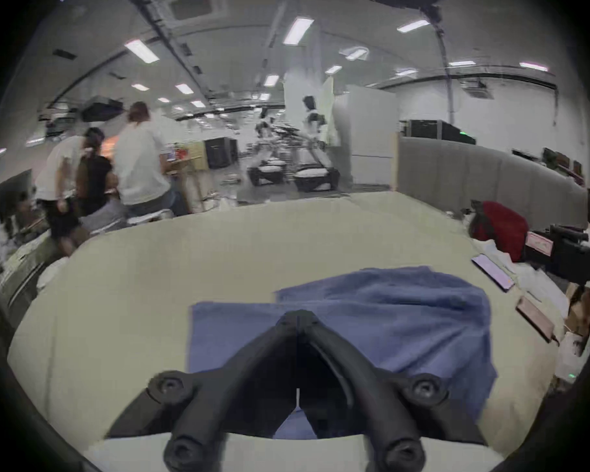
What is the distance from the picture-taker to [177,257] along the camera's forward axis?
1.590 ft

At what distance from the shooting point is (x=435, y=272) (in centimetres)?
34.5

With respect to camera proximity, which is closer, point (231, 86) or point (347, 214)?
point (347, 214)

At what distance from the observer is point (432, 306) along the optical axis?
10.66 inches

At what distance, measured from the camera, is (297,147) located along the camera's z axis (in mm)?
3391

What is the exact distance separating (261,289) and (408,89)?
834.7 cm

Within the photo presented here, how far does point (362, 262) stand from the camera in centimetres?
44.1

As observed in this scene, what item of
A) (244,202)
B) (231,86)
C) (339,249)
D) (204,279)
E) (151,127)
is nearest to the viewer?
(204,279)

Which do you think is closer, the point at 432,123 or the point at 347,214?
the point at 347,214

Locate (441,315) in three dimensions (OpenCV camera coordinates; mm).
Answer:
(268, 148, 247)

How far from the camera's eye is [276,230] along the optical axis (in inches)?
24.66

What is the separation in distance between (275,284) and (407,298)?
273 mm

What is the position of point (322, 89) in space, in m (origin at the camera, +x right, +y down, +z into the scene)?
(0.566, -3.035, 3.022)

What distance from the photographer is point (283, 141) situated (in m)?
3.305

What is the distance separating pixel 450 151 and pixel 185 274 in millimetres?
1121

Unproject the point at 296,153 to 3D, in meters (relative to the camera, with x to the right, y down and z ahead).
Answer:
(0.033, -1.795, 3.772)

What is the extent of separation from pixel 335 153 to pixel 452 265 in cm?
345.5

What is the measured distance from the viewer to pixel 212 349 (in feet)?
0.788

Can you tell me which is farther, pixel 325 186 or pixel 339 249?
pixel 325 186

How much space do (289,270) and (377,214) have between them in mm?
491

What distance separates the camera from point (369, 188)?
2989mm

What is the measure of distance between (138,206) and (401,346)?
145.8cm

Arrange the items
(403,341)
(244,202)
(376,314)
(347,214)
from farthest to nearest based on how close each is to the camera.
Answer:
1. (244,202)
2. (347,214)
3. (376,314)
4. (403,341)
